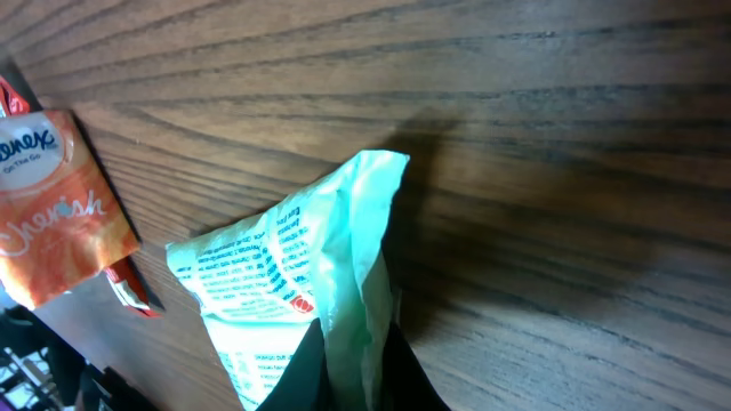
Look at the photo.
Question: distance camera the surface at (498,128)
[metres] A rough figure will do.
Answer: 0.07 metres

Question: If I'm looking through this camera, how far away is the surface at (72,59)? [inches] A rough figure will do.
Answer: 6 inches

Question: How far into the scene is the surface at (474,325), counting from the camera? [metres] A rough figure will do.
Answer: 0.09 metres

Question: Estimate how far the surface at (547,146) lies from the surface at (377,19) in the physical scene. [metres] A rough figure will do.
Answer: 0.04 metres

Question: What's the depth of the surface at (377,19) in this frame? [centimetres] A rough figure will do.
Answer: 7 centimetres

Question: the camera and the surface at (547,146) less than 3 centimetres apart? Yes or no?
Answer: No

